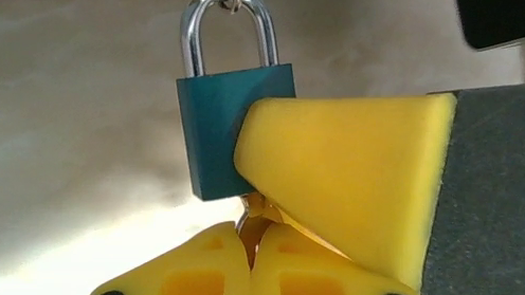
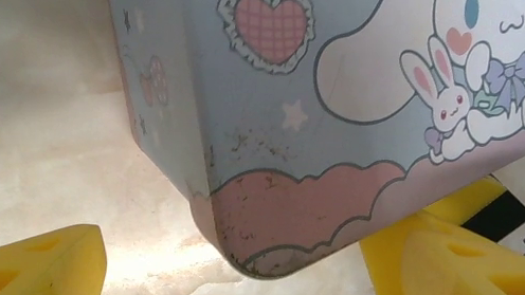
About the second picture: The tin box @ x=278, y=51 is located 47 mm from the end effector's fingertips.
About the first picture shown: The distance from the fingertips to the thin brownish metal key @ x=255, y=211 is 13 mm.
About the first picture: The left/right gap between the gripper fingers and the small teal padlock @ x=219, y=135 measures 7 mm left.
